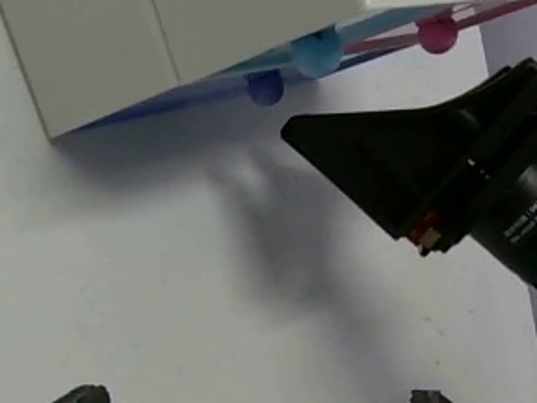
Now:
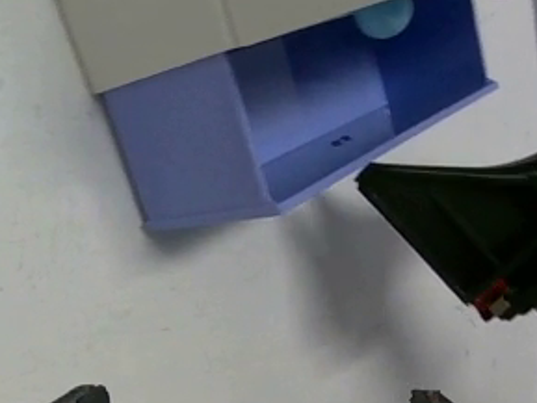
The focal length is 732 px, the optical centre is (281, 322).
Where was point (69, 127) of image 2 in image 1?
[32, 155]
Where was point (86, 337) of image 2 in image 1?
[57, 353]
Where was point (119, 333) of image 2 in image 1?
[90, 349]
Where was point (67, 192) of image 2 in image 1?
[33, 216]
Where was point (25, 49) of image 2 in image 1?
out of view
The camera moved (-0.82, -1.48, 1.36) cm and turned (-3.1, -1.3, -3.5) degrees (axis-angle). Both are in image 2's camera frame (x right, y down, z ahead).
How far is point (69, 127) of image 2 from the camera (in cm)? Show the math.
In image 1: (32, 155)
Lens distortion: small
Corrected for the turn = (32, 155) rotated by (3.1, 1.3, 3.5) degrees = (59, 100)
Shift in y = 100 - 127 = -27 px
Pixels from centre = 100 - 322 = -222 px
Depth = (focal length · move down - pixels from centre · move ahead) / shift = (732 · (-1.48) - (-222) · 1.36) / (-27) = (-1083.36 - (-301.92)) / (-27) = -781.44 / (-27) = 28.9 cm
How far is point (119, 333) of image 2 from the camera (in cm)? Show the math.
In image 1: (90, 349)
Lens distortion: small
Corrected for the turn = (90, 349) rotated by (3.1, 1.3, 3.5) degrees = (108, 298)
Shift in y = 298 - 333 = -35 px
Pixels from centre = 298 - 322 = -24 px
Depth = (focal length · move down - pixels from centre · move ahead) / shift = (732 · (-1.48) - (-24) · 1.36) / (-35) = (-1083.36 - (-32.64)) / (-35) = -1050.72 / (-35) = 30.0 cm
